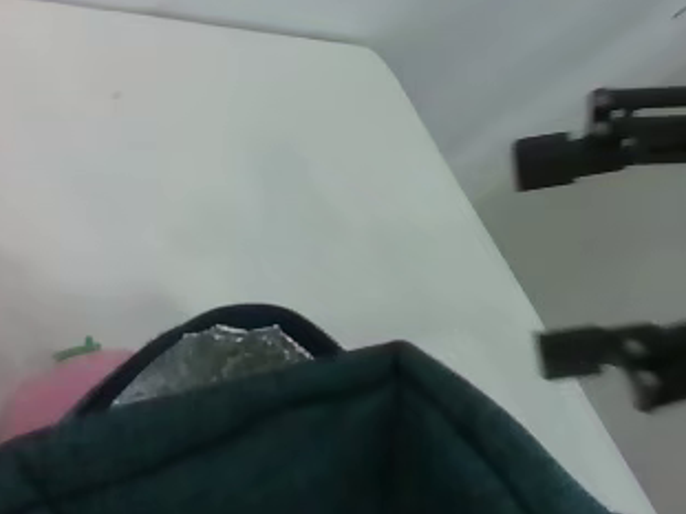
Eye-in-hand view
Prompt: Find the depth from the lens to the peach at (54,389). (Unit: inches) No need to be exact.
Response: It's 17 in away.

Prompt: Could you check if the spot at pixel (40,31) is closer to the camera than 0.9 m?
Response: Yep

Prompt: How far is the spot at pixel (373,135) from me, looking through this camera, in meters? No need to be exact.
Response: Close to 0.80 m.

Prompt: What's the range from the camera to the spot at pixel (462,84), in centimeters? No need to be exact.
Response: It's 106 cm away.

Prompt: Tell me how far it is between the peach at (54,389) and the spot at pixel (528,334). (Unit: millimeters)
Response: I'd say 449 mm.

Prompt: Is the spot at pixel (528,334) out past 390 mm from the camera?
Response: Yep

